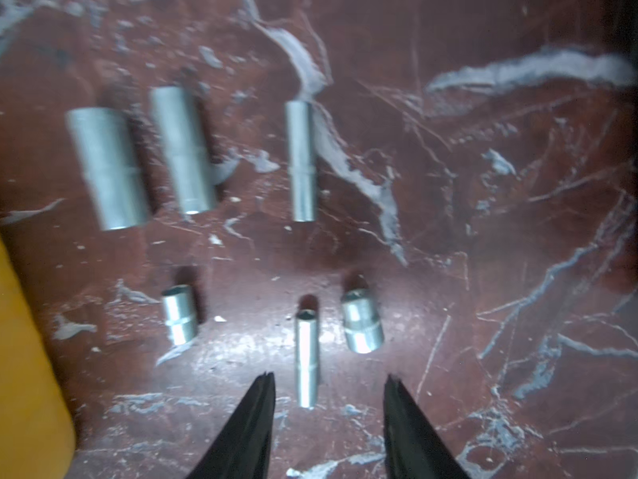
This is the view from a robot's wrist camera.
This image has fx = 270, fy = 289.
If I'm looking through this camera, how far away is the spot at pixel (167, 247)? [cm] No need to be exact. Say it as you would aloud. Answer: fourteen centimetres
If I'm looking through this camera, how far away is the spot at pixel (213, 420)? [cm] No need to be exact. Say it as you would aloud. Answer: sixteen centimetres
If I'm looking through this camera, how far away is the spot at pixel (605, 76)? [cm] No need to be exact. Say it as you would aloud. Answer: eleven centimetres
